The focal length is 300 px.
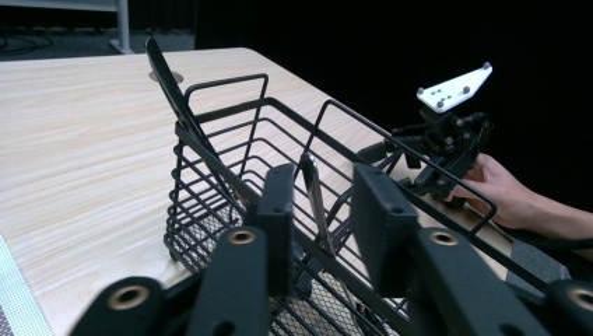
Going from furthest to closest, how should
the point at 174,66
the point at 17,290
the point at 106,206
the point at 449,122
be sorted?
the point at 174,66, the point at 449,122, the point at 106,206, the point at 17,290

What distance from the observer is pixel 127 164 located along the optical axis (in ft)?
1.00

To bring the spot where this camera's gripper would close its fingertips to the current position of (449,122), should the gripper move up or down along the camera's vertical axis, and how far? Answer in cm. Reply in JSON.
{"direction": "up", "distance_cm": 5.7}

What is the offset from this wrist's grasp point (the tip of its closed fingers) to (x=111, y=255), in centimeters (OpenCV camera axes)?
(-15.0, 5.9, 11.5)

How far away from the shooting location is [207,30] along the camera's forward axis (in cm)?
152.1

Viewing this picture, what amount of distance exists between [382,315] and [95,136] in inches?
13.25

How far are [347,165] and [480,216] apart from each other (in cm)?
18.9

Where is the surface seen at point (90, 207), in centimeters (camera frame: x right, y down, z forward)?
(-17.4, 3.3, 25.4)

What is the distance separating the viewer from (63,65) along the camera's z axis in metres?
0.41

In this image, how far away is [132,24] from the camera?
218.0 cm

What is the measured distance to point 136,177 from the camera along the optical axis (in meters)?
0.29

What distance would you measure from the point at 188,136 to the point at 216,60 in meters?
0.46

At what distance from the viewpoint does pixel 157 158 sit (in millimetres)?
322

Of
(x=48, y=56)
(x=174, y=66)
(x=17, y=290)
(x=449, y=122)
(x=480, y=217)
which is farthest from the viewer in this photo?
(x=48, y=56)

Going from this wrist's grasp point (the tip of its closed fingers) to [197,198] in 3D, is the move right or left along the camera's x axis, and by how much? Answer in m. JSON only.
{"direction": "left", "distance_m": 0.064}

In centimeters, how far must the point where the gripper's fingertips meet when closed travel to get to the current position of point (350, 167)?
31.4

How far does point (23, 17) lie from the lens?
179.6 centimetres

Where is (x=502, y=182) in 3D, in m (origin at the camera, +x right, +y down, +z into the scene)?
(0.236, 0.017, 0.345)

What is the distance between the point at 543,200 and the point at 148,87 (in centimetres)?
52.2

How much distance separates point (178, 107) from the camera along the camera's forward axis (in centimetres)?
15.0

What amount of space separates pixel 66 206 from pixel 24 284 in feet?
0.23

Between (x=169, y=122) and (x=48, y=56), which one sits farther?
(x=48, y=56)

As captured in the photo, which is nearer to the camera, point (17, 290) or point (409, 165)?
point (17, 290)

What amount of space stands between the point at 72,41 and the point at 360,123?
2.15 m

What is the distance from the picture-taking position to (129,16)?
2.13 metres

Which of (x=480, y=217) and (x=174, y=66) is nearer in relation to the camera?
(x=480, y=217)

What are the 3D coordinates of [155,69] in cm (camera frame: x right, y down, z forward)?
(-6.4, -4.5, 13.7)
